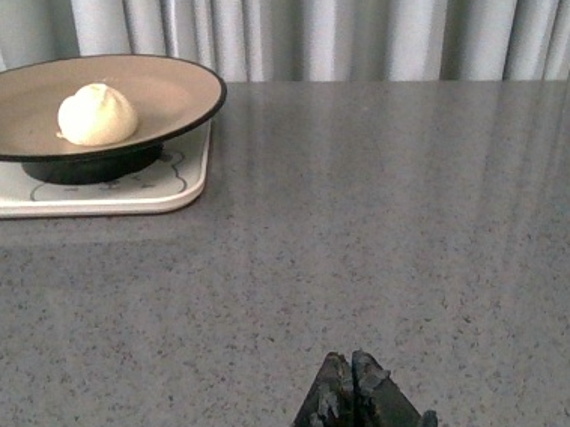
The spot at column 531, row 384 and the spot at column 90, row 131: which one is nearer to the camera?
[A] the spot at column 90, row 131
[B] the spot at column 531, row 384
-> [B]
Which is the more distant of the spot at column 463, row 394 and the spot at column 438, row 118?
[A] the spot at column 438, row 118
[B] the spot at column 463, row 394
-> [A]
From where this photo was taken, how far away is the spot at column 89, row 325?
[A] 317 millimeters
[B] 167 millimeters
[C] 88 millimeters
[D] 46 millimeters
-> [A]
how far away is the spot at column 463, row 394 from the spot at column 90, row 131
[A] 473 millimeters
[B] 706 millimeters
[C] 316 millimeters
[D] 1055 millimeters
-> [C]
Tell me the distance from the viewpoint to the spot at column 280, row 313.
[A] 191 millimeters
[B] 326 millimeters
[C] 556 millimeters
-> [B]
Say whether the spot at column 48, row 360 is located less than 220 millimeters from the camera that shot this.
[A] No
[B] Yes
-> [A]
